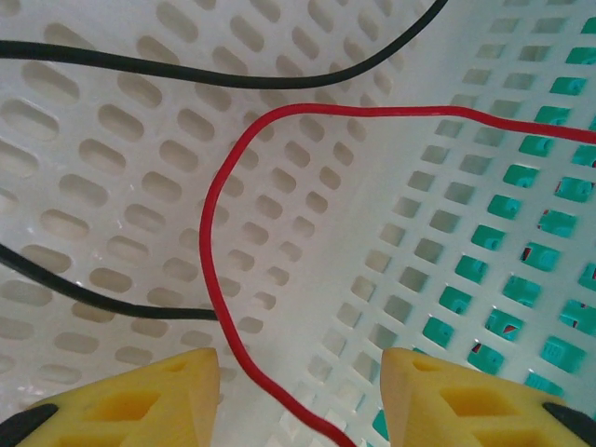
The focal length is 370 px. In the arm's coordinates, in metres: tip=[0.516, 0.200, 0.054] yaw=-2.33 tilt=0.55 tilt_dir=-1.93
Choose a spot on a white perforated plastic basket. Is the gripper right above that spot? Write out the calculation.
White perforated plastic basket: pixel (438, 237)
Going straight down, the gripper lands at: (249, 312)
Error right in the image ≈ 0.052 m
Error up in the image ≈ 0.026 m
Image right, in the arm's axes = (cos(yaw), sin(yaw)) = (cos(-2.33), sin(-2.33)) = (-0.688, -0.725)
Image up, in the arm's axes = (-sin(yaw), cos(yaw)) = (0.725, -0.688)
Move = error right * image right + error up * image up = 0.052 * (-0.688, -0.725) + 0.026 * (0.725, -0.688) = (-0.017, -0.056) m
Goal = tip + move = (0.516, 0.200) + (-0.017, -0.056) = (0.499, 0.144) m
Distance to move = sqrt((-0.017)^2 + (-0.056)^2) = 0.059 m
Lined up (within 0.02 m)? 0.059 >= 0.02, so no
